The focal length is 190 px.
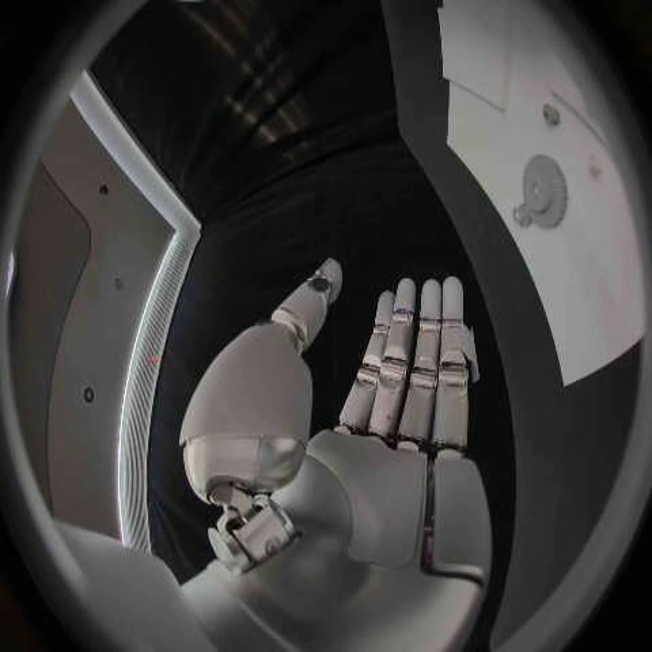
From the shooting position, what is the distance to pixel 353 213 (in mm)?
971

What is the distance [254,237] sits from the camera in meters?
1.207

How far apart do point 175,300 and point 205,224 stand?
782mm

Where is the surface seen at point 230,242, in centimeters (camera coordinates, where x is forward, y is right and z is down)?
(130.6, -78.3, -54.4)

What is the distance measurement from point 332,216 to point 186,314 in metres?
1.245

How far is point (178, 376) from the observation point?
1.051m

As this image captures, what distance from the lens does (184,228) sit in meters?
1.369

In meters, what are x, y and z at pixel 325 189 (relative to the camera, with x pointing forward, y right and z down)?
(1.129, -0.022, -0.748)

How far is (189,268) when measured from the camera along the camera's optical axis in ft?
4.771

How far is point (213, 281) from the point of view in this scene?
3.971 feet

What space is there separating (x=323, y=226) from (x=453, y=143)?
0.832 meters

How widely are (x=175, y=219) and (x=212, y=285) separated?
80.3cm

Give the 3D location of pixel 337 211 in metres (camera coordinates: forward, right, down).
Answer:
(1.017, 0.052, -0.549)

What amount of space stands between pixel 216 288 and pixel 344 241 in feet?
3.014

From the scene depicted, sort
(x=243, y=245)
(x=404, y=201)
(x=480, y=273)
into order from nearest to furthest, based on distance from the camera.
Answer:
(x=480, y=273) < (x=404, y=201) < (x=243, y=245)

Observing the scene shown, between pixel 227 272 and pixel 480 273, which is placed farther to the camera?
pixel 227 272

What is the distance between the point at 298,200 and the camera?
46.68 inches

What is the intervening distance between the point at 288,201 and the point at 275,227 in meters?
0.211

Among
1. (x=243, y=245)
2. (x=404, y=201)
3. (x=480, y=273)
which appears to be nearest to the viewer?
(x=480, y=273)

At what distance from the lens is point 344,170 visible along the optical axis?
1.142 meters

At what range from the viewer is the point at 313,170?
47.81 inches

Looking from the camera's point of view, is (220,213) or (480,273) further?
(220,213)
